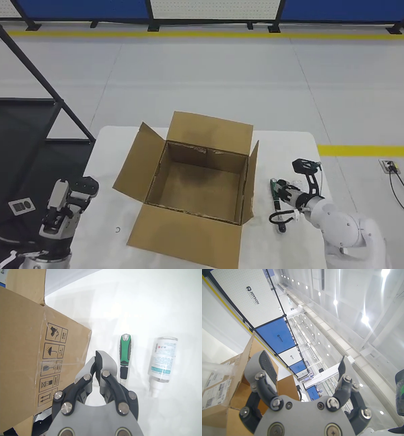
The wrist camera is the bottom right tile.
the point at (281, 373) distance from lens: 3.4 m
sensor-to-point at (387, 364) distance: 3.8 m
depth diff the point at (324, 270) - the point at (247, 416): 4.2 m
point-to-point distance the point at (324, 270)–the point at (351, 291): 2.3 m
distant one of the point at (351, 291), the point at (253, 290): The point at (351, 291)
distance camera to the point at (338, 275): 3.8 m
